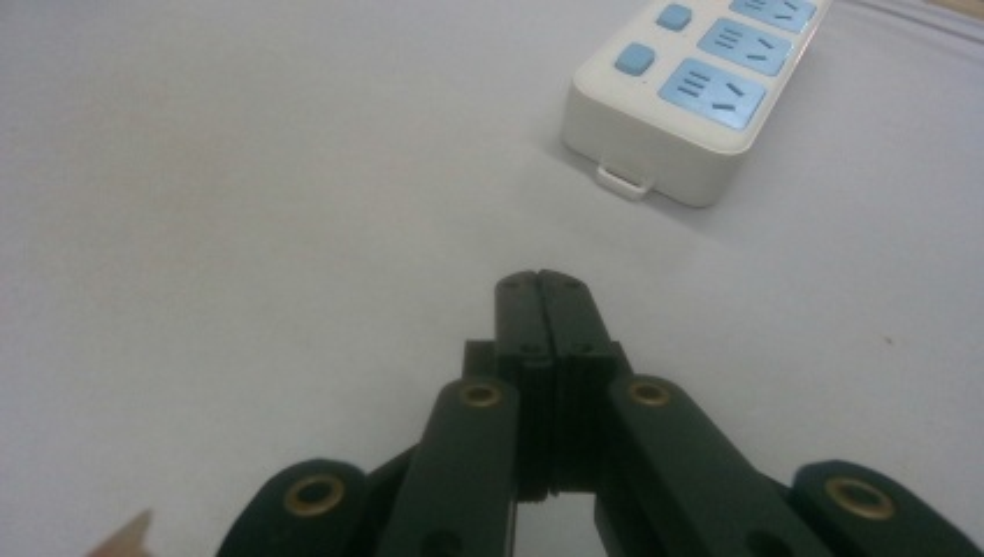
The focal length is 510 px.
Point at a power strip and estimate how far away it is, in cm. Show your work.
Position in the image: (678, 87)
Edge pixels: (616, 37), (764, 120)
Apparent size = √((764 − 616)² + (120 − 37)²) = 170 px
Actual size ≈ 6.8 cm
Distance = focal length × actual size ÷ apparent size = 510 × 6.8 ÷ 170 = 20.4 cm
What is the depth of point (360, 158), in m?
0.198
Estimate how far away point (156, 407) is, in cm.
13.7
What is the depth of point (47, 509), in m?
0.121
